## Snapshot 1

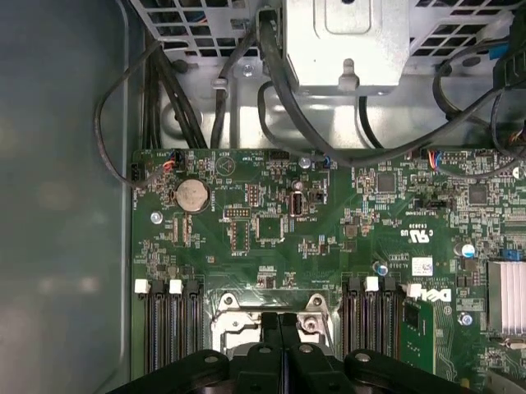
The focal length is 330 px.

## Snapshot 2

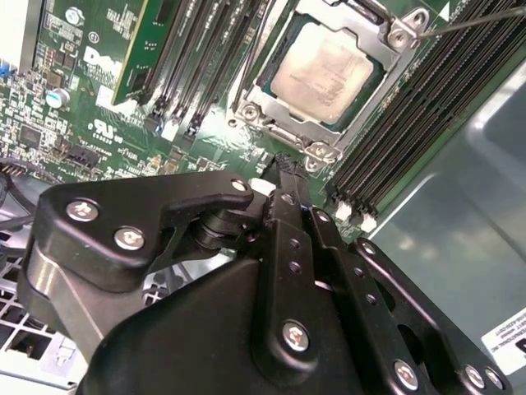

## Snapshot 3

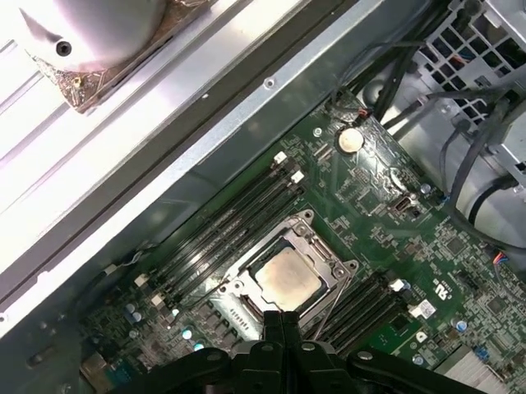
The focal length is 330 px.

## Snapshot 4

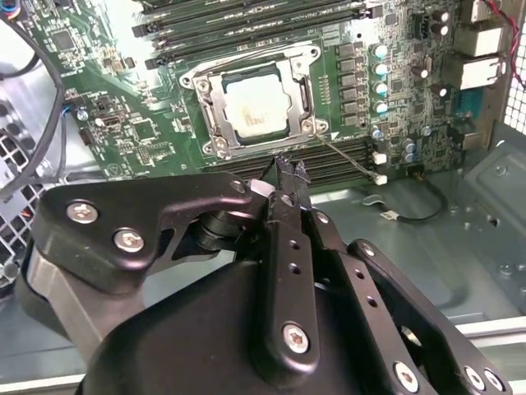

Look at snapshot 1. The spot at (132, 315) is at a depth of 20.5 cm.
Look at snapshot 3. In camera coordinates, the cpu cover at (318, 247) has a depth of 26.4 cm.
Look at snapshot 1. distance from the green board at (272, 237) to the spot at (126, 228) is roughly 9.2 cm
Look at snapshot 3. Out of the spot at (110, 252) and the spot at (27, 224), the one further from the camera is the spot at (27, 224).
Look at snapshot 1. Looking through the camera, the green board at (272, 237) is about 20.6 cm away.
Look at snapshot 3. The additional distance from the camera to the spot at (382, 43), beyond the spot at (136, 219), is 11.3 cm.
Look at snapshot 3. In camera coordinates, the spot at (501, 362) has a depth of 26.3 cm.
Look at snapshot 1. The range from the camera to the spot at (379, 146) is 21.0 cm.
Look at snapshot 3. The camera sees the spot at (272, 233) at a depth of 26.9 cm.
